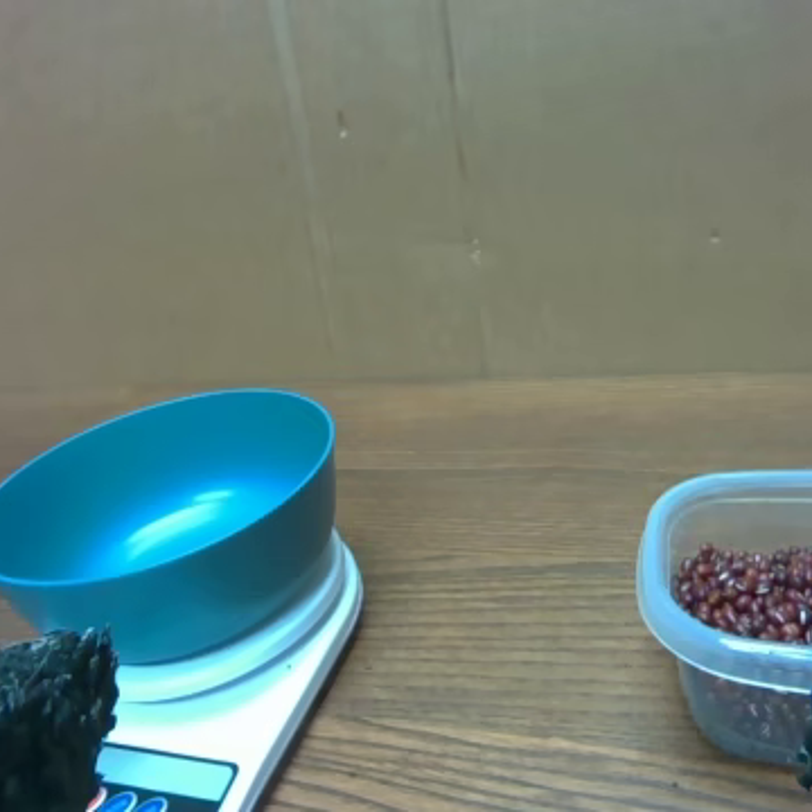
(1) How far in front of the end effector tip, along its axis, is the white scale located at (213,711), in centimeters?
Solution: Something like 15.6 cm.
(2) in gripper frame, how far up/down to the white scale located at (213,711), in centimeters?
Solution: In the end effector's frame, the vertical correction needed to align with the white scale located at (213,711) is 17.9 cm down.
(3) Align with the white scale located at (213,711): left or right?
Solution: Looks like left.
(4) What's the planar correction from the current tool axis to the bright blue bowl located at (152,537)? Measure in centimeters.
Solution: The gripper should go 18.1 cm left and 16.5 cm down.
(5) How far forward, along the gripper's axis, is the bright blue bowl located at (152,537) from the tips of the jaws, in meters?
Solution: Roughly 0.264 m.
